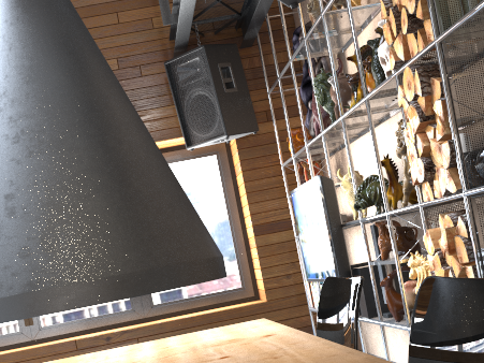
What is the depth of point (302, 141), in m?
6.962
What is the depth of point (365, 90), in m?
5.011
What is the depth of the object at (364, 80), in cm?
490.7
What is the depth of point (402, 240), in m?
5.026
